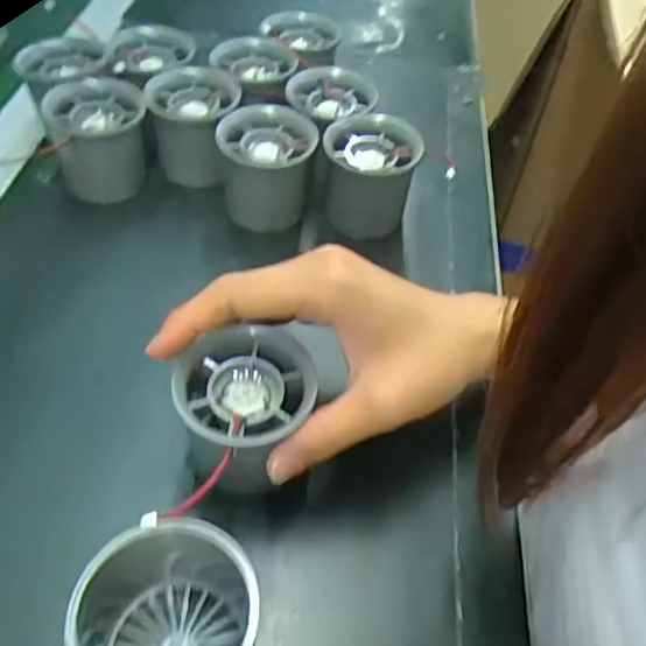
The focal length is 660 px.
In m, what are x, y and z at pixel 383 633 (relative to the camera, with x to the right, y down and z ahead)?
(0.033, 0.169, 0.360)

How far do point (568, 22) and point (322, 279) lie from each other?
285 millimetres

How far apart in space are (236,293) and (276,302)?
1.5 cm

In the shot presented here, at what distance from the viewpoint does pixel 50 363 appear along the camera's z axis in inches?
16.65

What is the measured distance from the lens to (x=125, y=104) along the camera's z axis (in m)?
0.390

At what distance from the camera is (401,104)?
23.00 inches

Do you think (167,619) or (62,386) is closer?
(167,619)

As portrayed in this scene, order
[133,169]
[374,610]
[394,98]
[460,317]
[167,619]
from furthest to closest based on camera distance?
[394,98] > [133,169] > [374,610] > [460,317] > [167,619]

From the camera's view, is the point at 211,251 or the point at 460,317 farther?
the point at 211,251

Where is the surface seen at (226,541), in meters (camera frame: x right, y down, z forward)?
(-0.032, 0.072, 0.218)

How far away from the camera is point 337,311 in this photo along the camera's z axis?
0.242 meters

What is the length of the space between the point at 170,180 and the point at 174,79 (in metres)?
0.063

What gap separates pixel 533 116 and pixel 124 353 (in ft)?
1.085

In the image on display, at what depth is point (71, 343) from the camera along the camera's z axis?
42.0cm

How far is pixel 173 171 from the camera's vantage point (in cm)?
40.9

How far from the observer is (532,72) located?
1.493ft

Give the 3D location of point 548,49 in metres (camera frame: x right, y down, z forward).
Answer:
(0.148, -0.179, 0.435)

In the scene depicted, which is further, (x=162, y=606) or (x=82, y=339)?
(x=82, y=339)

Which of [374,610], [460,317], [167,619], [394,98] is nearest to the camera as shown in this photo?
[167,619]

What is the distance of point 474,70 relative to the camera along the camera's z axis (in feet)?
1.803

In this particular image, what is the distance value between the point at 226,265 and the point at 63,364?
12.7cm

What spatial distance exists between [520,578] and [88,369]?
0.961ft

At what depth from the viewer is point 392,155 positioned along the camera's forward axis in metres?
0.384
